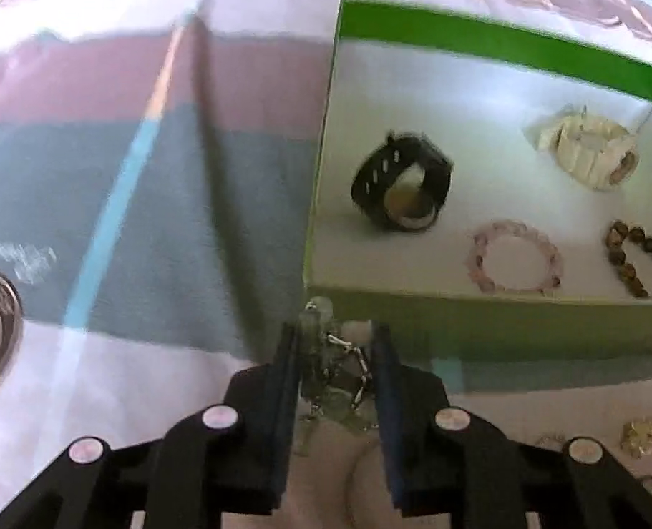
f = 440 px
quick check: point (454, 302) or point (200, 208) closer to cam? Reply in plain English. Going with point (454, 302).
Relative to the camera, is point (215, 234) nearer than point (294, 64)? yes
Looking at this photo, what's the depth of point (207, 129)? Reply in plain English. The depth is 0.267 metres.
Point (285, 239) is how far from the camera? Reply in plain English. Roughly 0.236 metres.
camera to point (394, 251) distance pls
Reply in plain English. Somewhere near 0.235 metres.
